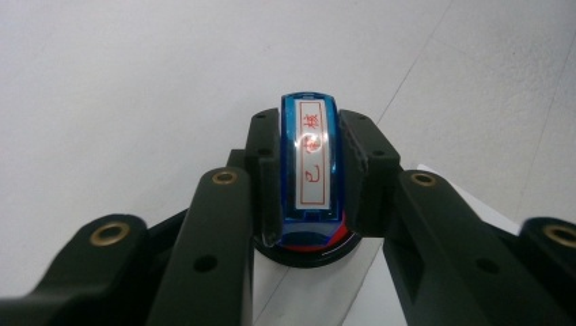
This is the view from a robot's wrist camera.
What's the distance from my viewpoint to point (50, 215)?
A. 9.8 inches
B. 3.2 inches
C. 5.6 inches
C. 5.6 inches
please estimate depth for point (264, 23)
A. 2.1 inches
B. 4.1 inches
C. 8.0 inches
C. 8.0 inches
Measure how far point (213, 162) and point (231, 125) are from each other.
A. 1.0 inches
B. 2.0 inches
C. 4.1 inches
A. 1.0 inches
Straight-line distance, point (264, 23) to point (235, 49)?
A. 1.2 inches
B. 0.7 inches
A. 1.2 inches
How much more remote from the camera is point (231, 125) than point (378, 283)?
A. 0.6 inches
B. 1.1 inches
B. 1.1 inches
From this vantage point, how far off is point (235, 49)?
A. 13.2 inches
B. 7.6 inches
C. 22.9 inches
B. 7.6 inches
